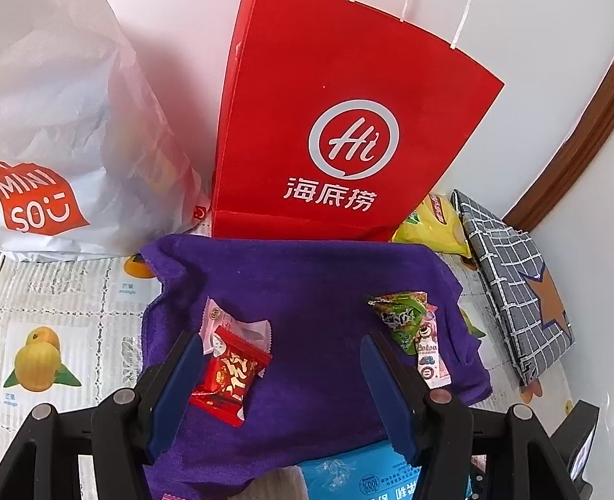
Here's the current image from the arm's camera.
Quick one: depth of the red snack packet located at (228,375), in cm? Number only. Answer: 20.6
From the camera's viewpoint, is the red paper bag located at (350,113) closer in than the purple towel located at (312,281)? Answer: yes
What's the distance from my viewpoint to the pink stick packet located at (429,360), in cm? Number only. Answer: 29.0
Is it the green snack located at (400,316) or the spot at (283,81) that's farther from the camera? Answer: green snack located at (400,316)
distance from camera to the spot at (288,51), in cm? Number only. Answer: 17.9
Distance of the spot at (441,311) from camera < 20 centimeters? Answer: no
